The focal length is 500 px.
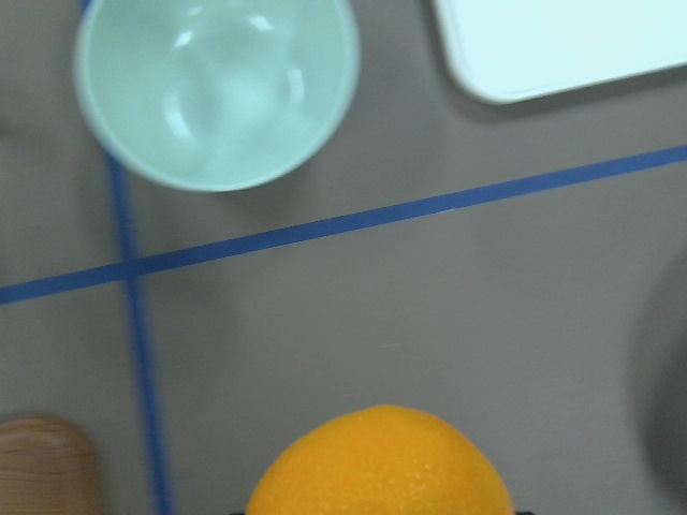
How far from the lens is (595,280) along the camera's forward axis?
30.7 cm

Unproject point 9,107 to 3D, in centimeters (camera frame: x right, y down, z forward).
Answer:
(-19.6, -8.9, 29.1)

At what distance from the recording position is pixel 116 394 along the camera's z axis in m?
0.283

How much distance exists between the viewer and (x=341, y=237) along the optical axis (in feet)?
0.981

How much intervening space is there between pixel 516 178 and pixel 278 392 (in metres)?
0.194

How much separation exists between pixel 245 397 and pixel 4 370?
0.136 metres

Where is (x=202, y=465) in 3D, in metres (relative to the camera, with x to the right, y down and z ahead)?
(-0.080, 0.117, 0.284)

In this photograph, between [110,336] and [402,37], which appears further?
[402,37]

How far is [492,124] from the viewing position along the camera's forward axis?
12.20 inches

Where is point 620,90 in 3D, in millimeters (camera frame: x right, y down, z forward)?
(177, -108, 316)

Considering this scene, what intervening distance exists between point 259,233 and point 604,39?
25.0 centimetres

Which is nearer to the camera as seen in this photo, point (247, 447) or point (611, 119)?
point (247, 447)

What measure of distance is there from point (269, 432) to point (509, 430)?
0.142 m

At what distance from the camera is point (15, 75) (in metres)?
0.292

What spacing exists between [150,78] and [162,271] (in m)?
0.107

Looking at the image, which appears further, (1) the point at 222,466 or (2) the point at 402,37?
(2) the point at 402,37

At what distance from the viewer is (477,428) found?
0.296 meters

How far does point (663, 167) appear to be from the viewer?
31.5 cm

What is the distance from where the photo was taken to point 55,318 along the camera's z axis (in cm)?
28.5

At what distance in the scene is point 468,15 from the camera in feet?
1.013

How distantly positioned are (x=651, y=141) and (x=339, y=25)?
0.693 ft
